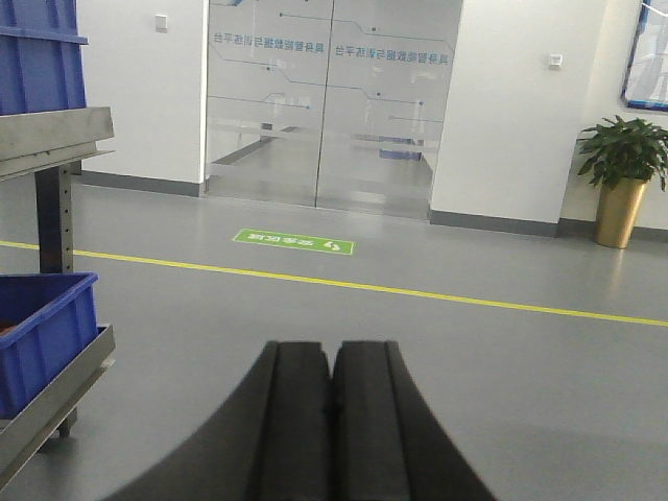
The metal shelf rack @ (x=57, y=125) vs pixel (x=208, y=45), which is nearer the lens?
Closer: the metal shelf rack @ (x=57, y=125)
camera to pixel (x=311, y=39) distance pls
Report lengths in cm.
Around 371.4 cm.
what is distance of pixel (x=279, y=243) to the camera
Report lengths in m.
3.128 m or so.
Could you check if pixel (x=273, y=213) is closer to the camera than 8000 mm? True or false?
true
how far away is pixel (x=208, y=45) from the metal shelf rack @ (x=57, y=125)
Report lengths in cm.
I'd say 310.4 cm.
